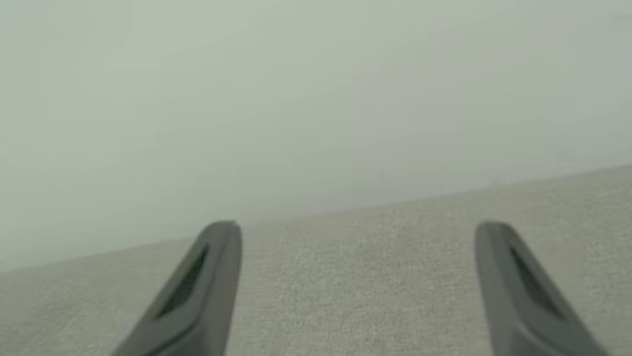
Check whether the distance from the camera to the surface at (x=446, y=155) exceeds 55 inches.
no
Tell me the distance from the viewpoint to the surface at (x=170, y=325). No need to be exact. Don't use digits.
three inches
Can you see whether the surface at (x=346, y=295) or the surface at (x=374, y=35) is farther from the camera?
the surface at (x=374, y=35)
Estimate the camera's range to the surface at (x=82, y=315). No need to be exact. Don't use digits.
eighteen inches
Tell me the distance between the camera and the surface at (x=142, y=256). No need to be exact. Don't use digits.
twenty-two inches
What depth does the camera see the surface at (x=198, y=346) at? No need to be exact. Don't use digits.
three inches
